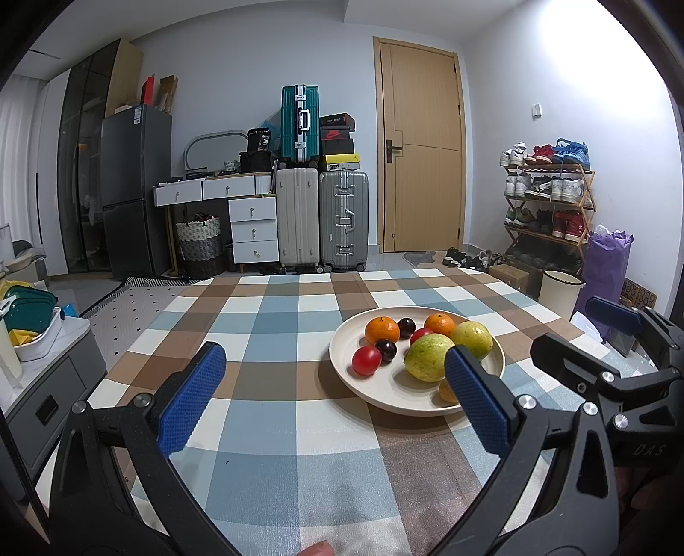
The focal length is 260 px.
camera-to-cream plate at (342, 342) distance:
0.38 metres
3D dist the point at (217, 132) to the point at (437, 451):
3.33 metres
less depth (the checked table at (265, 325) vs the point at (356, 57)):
The checked table at (265, 325)
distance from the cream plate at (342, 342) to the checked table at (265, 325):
0.16 metres
